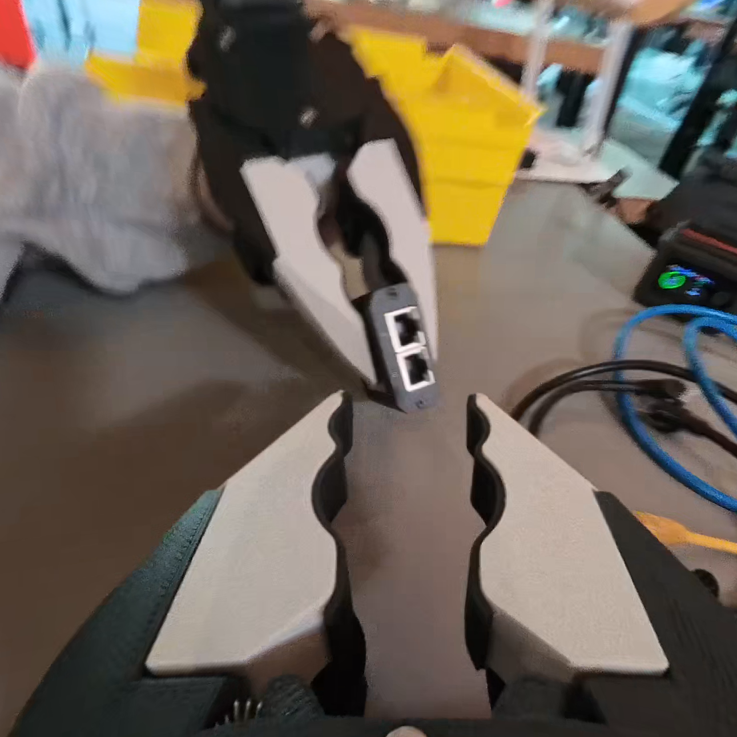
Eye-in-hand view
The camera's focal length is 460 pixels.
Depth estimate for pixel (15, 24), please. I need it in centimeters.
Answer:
288.6 centimeters
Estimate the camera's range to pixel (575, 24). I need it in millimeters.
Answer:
1464 millimeters
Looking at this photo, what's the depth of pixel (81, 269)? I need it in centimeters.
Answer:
29.0 centimeters
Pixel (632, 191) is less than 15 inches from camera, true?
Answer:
no
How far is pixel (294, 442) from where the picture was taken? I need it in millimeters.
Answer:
110 millimeters
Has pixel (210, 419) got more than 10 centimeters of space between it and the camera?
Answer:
yes
